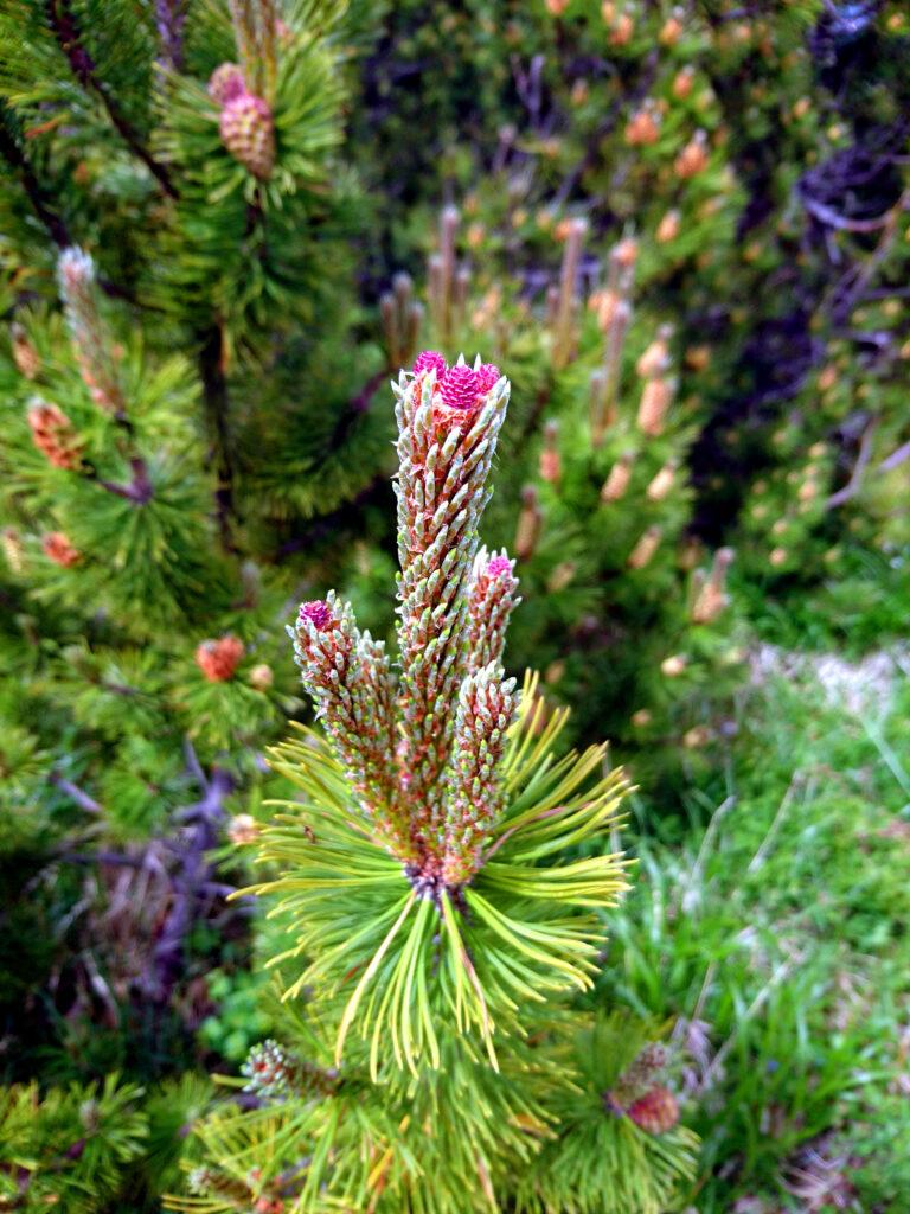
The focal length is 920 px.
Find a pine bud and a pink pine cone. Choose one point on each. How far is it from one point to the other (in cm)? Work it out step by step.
Pine bud: pixel (90, 331), depth ~ 32.1 cm
Pink pine cone: pixel (249, 134), depth ~ 32.9 cm
Difference in the image plane ~ 9.0 cm
Depth difference = 32.9 - 32.1 = 0.8 cm
Distance = sqrt(difference in the image plane**2 + depth difference**2) = sqrt(9.0**2 + 0.8**2) = 9.0 cm
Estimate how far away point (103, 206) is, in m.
0.409
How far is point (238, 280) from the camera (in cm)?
37.0
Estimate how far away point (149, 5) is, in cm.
33.8
